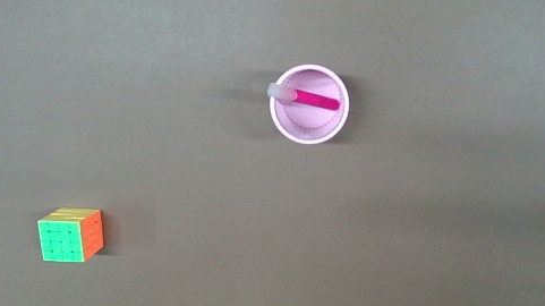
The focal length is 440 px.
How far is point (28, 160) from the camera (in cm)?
63.4
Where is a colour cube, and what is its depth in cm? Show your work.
Position in the image: (69, 234)
Endpoints: (71, 207), (71, 261)
Apparent size = 261 − 207 = 54 px
True size ≈ 8.0 cm
Depth = focal length × true size / apparent size = 440 × 8.0 / 54 = 65.2 cm
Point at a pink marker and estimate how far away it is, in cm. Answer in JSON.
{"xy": [289, 94], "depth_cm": 50.0}
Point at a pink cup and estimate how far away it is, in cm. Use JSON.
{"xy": [306, 124], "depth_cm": 59.7}
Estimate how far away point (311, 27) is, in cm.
57.1
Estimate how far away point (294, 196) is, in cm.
62.8
